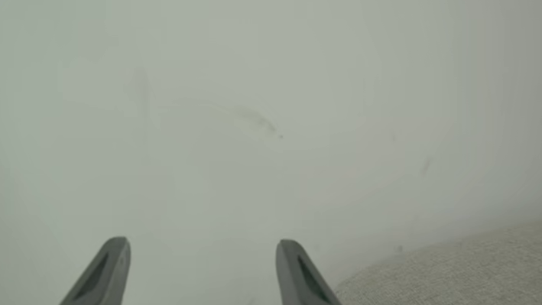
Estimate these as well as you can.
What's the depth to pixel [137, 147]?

37.0 centimeters

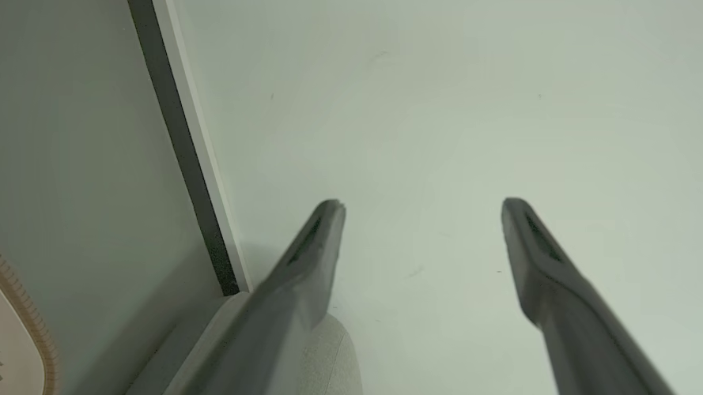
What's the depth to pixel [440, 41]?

51.6 centimeters

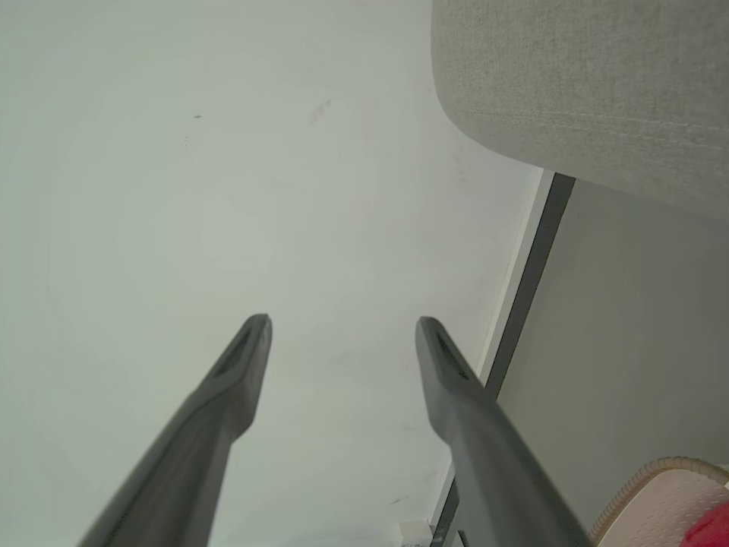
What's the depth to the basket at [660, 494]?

34.9 centimeters

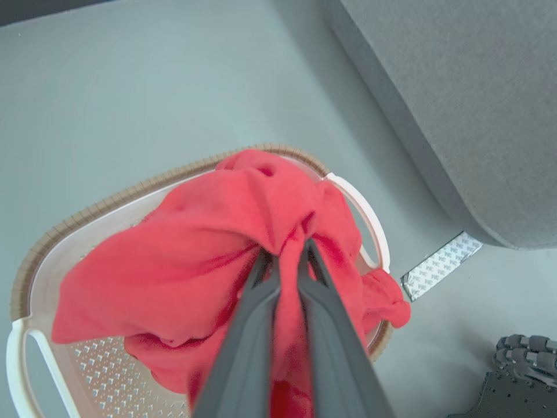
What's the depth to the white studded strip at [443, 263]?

47.9 centimeters

